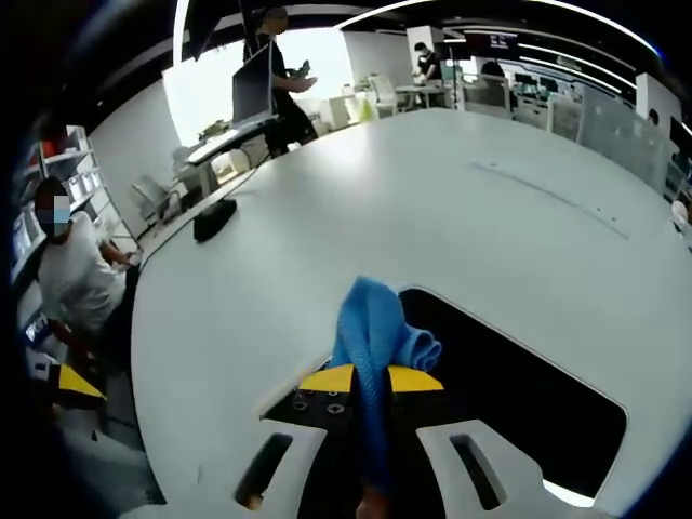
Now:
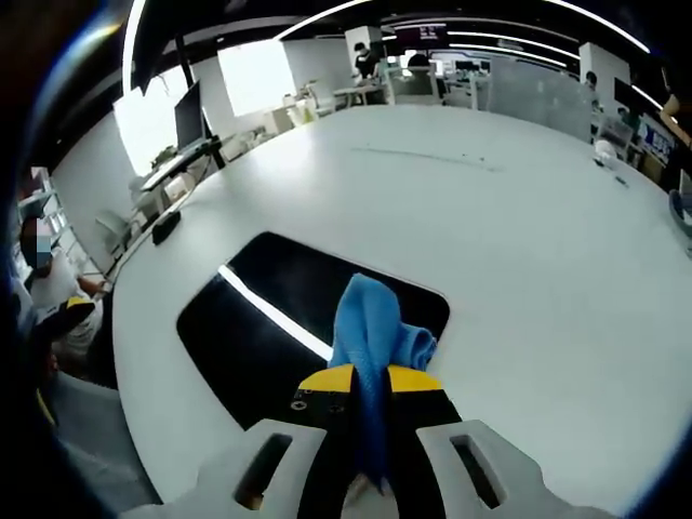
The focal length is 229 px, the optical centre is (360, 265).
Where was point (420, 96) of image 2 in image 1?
[490, 107]
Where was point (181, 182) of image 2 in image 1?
[227, 157]
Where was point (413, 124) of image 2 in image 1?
[524, 147]
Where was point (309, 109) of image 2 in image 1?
[369, 102]
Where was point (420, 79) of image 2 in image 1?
[491, 89]
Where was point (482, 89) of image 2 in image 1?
[559, 112]
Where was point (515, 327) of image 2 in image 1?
out of view
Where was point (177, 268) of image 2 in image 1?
[237, 303]
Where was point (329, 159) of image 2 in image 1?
[455, 174]
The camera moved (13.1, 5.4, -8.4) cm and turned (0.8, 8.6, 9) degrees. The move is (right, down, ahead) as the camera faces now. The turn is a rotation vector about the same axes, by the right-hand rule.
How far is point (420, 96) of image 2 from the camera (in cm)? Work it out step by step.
Same point in image 1: (490, 107)
Lens distortion: too large to triangulate
Estimated depth ≈ 153.5 cm
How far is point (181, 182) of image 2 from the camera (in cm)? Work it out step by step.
Same point in image 1: (227, 157)
Lens distortion: too large to triangulate
Estimated depth ≈ 303.9 cm
